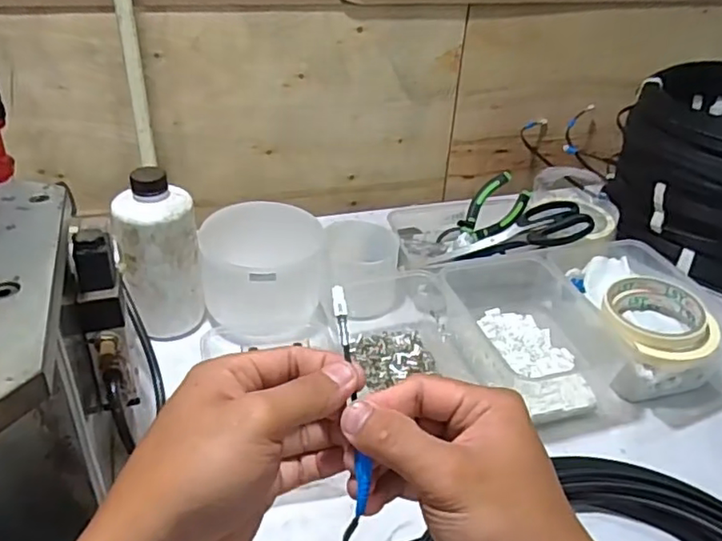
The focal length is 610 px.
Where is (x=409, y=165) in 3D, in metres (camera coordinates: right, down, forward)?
(0.077, -0.168, 0.971)

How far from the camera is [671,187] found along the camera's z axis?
70.3 cm

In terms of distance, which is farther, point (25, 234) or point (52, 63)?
point (52, 63)

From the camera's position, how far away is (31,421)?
1.092 ft

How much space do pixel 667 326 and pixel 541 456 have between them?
350 millimetres

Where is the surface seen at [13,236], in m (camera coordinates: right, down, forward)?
(-0.192, -0.019, 0.337)

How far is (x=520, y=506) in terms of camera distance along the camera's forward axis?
0.260m

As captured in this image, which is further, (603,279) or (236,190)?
(236,190)

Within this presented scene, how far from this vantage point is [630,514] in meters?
0.454

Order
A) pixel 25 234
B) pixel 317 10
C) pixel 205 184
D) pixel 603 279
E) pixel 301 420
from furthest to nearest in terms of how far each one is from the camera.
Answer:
pixel 205 184 > pixel 317 10 > pixel 603 279 > pixel 25 234 > pixel 301 420

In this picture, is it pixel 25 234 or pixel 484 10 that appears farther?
pixel 484 10

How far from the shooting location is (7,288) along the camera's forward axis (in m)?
0.300

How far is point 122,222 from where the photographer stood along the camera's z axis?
1.734ft

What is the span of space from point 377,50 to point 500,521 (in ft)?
2.373

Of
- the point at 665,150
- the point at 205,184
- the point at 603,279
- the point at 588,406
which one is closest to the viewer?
the point at 588,406

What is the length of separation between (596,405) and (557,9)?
2.015ft

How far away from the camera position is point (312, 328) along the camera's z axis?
596 mm

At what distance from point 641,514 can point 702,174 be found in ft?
1.296

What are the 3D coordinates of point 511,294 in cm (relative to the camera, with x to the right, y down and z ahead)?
(16.3, 2.7, 66.3)

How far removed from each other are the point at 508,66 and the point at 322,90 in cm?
29.8

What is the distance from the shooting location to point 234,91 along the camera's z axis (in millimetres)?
812

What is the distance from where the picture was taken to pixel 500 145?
100.2 cm

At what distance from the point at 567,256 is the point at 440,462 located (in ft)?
1.542
